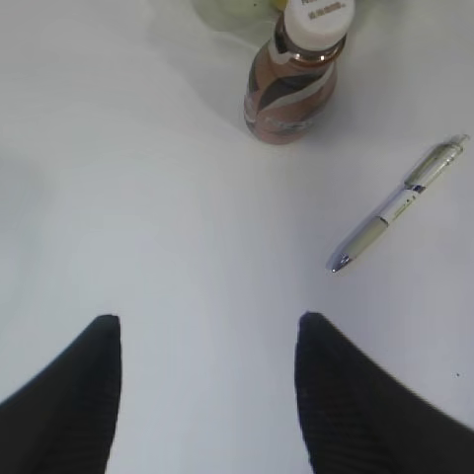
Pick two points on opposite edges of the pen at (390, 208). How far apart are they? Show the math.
Real span ≈ 15.0 cm
Opposite edges: (331, 269), (463, 134)
Apparent span = √((463 - 331)² + (269 - 134)²) = 189 px
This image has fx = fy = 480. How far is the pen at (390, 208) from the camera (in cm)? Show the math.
Depth = focal length · real span / apparent span = 480 · 15.0 / 189 = 38.1 cm
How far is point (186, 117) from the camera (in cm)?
39.4
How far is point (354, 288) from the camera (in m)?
0.378
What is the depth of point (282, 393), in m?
0.372
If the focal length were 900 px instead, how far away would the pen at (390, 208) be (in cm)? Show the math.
Depth = focal length · real span / apparent span = 900 · 15.0 / 189 = 71.4 cm
